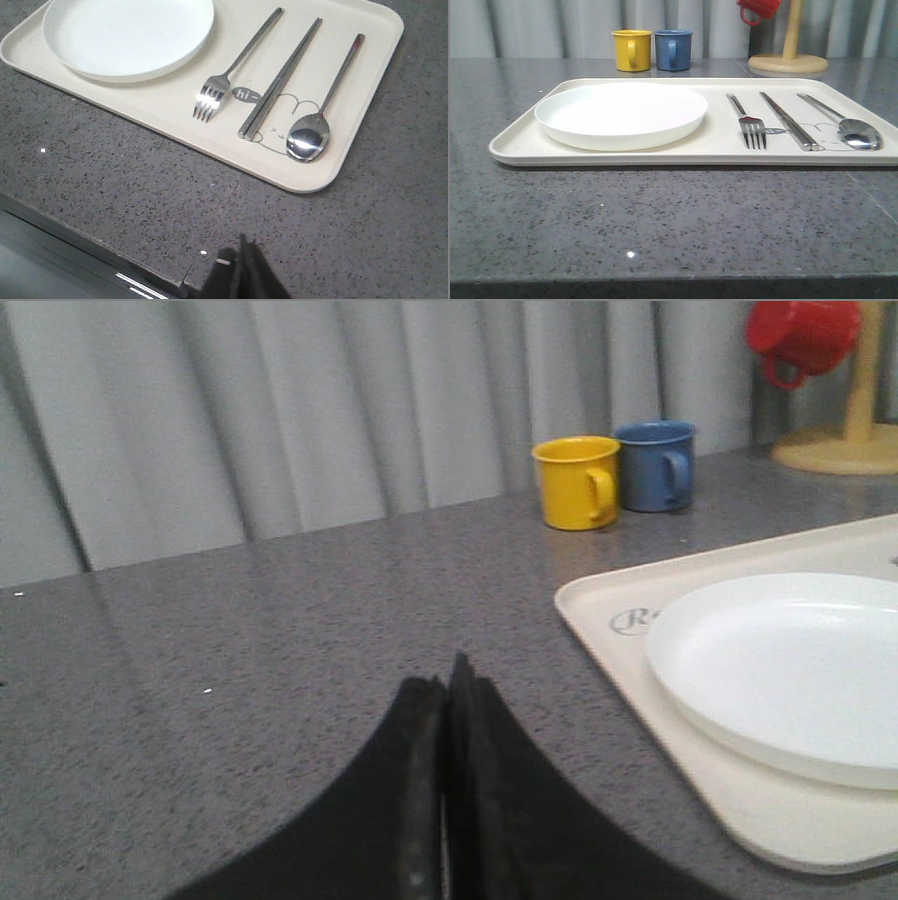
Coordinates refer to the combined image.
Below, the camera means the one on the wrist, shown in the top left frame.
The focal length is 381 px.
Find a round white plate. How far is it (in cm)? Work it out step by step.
Pixel: (129, 33)
Endpoints: (45, 38), (205, 38)
Size in the image = 205 − 45 = 160 px
Actual size ≈ 17.1 cm
Distance from the camera = focal length × actual size ÷ size in the image = 381 × 17.1 ÷ 160 = 40.7 cm
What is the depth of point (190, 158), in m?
0.347
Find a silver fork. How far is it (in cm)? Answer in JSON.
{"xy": [225, 75], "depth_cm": 38.1}
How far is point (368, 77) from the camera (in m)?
0.396
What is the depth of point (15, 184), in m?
0.333
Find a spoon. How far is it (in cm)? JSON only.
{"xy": [318, 121], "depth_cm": 35.0}
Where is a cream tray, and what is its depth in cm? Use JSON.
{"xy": [360, 110], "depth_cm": 37.0}
